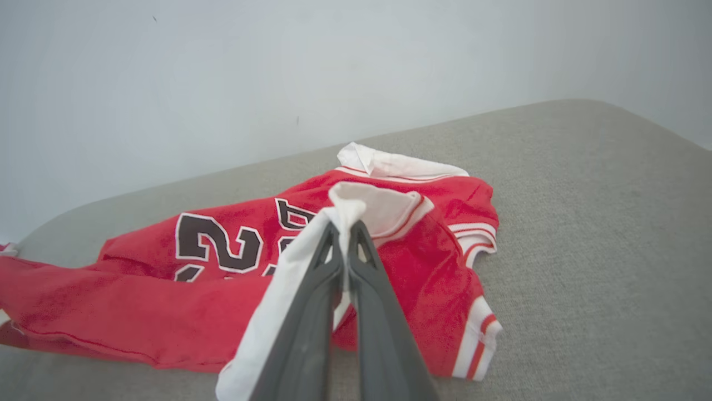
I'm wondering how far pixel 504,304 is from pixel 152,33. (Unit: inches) 27.7 in
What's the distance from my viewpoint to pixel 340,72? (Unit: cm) 53.2 cm
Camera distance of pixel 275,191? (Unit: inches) 13.7 in
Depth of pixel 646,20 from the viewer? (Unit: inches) 18.1 in
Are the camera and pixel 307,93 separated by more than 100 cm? no
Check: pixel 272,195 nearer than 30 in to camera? yes
